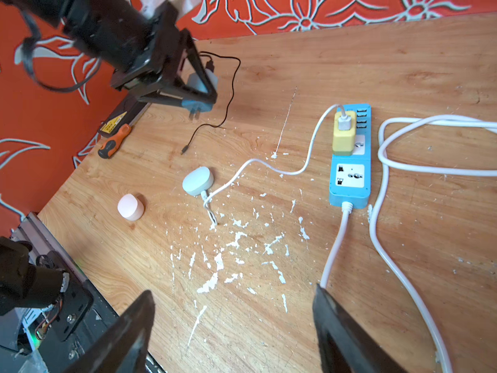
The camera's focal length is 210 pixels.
If you ran np.flipud on the photo, which side would the blue power strip appear on, right or left?
Answer: Right.
Gripper shoves the yellow adapter sideways, camera view: which way does it go, left or right?
Answer: Right.
Which way should the gripper move sideways to back away from the blue power strip, left or right, from the camera's view?
Answer: Left.
To blur out the yellow adapter for privacy, which half of the image should I blur, left or right?
Answer: Right.
